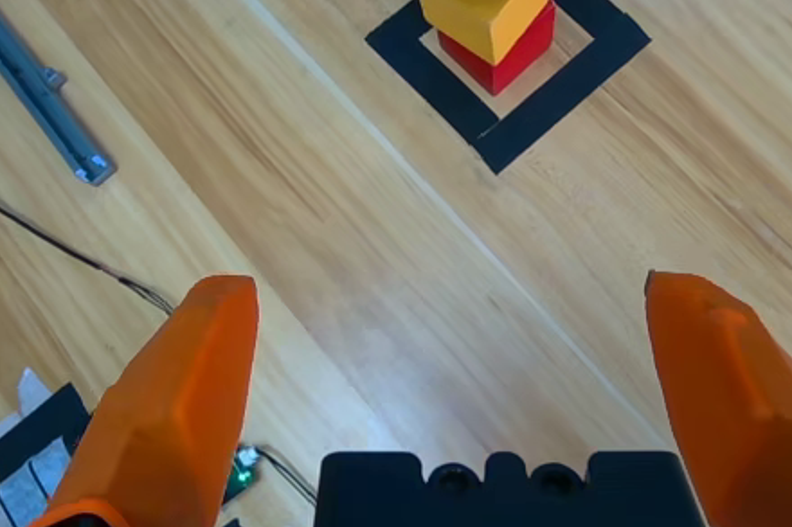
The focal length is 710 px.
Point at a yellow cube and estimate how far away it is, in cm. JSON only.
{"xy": [486, 24], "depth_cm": 27.8}
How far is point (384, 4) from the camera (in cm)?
36.9
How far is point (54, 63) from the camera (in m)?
0.387
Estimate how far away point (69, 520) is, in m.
0.086
